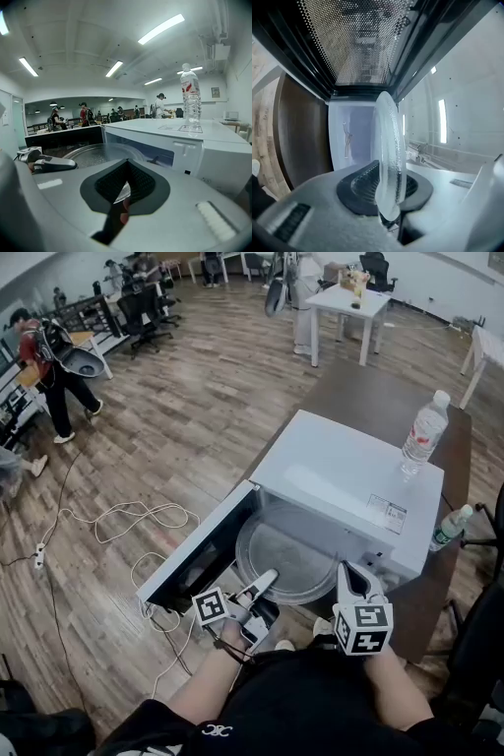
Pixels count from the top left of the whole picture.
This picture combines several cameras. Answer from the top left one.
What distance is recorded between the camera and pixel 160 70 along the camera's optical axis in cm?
348.9

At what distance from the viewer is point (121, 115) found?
3.87 m

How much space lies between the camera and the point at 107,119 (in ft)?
13.70

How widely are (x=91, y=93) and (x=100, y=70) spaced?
1.43 m

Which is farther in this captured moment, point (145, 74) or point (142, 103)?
point (142, 103)

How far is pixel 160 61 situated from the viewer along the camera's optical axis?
2733 mm

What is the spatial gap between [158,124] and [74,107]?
16.393ft

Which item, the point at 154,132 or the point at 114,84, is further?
the point at 114,84

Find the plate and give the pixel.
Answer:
[94, 155]

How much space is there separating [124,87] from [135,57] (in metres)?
2.11

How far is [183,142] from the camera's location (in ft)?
0.32

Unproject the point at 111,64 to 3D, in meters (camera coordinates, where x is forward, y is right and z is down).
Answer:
(3.170, -0.808, -3.171)

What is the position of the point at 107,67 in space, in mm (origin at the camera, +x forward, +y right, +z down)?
(3283, -979, -3077)

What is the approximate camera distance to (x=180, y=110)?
11.348ft

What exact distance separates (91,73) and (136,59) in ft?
8.30

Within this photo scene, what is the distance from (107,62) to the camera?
2988mm

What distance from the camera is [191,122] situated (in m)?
0.19

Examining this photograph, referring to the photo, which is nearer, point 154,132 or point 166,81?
point 154,132
